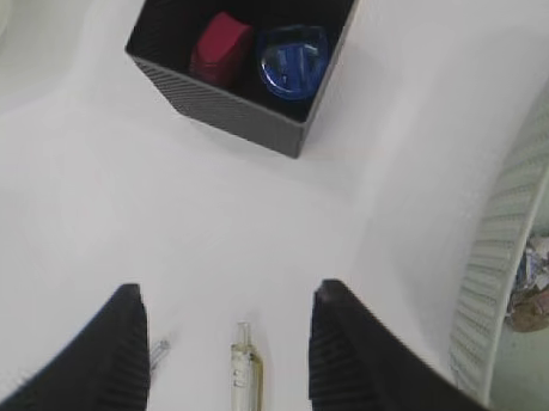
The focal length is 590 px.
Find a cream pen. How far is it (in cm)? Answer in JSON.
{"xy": [245, 399], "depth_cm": 29.9}
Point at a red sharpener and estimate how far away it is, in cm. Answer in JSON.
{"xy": [220, 48], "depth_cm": 27.8}
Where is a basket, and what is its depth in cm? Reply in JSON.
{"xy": [517, 228], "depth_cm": 22.1}
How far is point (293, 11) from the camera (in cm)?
29.0
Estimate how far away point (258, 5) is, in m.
0.300
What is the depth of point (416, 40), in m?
0.313
